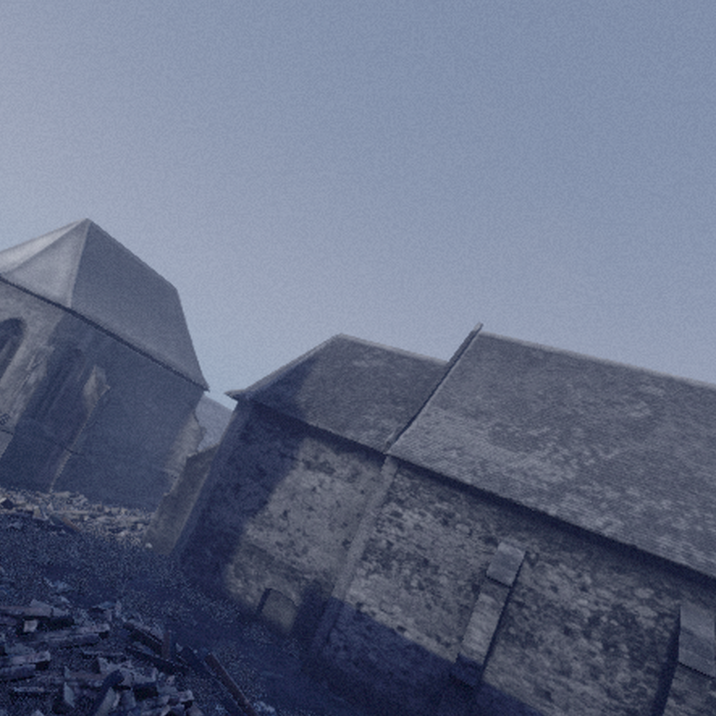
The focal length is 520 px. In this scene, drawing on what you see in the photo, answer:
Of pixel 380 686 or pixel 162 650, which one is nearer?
pixel 162 650

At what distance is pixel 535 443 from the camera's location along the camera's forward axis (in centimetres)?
1645

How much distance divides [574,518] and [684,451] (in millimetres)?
4558

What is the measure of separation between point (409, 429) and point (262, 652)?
26.9 ft

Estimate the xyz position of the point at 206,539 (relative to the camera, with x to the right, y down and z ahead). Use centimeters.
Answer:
(-554, 665, 1832)

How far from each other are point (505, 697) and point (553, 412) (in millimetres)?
8536

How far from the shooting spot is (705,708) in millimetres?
11789

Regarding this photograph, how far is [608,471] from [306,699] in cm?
1056

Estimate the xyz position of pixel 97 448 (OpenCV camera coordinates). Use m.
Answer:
(-12.60, 4.46, 24.30)

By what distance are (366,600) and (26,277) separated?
1855 cm

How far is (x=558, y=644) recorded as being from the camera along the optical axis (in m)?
13.2

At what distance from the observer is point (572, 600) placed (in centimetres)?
1345

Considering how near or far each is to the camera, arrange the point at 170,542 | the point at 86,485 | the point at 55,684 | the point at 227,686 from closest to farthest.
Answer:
the point at 55,684 < the point at 227,686 < the point at 170,542 < the point at 86,485

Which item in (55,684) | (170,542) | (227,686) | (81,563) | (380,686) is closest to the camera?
(55,684)

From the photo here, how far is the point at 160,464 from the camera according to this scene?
28189 mm

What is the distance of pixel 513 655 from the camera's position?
43.9ft

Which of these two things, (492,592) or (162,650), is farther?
(492,592)

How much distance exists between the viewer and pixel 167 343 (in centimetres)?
2758

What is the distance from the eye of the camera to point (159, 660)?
415 inches

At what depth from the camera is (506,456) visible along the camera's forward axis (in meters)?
16.1

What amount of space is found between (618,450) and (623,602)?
4.56 meters

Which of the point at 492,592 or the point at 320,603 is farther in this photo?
the point at 320,603

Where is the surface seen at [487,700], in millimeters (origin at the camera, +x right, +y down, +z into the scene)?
(3318, 8878, 13155)
